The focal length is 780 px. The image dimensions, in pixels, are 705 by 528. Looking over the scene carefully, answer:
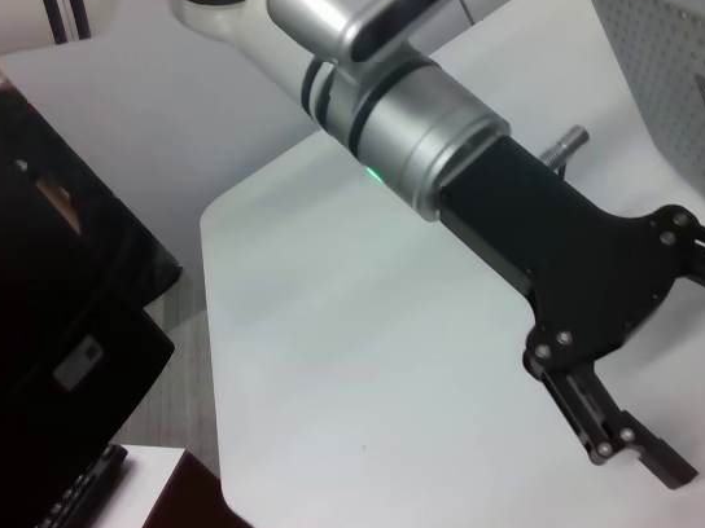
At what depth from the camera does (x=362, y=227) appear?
0.601 m

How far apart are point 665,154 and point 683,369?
136 millimetres

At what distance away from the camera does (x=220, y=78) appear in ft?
2.532

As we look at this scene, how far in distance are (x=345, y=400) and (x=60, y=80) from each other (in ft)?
1.515

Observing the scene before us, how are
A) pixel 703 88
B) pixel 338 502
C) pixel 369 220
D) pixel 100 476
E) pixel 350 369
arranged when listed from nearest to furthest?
1. pixel 703 88
2. pixel 338 502
3. pixel 350 369
4. pixel 369 220
5. pixel 100 476

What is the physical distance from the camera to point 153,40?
2.433 feet

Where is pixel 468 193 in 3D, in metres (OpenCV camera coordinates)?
(0.048, -0.029, 0.326)

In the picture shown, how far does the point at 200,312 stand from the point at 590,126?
182.2 centimetres

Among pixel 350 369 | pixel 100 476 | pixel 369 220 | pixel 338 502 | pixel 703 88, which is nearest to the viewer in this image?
pixel 703 88

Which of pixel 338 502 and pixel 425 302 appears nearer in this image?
pixel 338 502

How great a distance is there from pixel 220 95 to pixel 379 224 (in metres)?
0.278

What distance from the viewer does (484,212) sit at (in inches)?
12.61

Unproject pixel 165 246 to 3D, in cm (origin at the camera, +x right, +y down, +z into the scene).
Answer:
(-20.4, -1.9, 86.0)

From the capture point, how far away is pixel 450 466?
15.67 inches

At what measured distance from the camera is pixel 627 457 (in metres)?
0.348

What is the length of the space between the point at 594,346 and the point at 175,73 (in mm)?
580

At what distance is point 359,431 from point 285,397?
0.252 ft

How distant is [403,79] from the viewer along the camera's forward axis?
0.337m

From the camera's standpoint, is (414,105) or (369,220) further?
(369,220)

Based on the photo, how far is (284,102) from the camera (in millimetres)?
795

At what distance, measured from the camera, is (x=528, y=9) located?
2.313 feet

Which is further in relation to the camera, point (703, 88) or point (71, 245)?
point (71, 245)

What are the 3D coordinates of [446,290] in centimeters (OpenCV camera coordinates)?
(5.9, 1.7, 49.4)
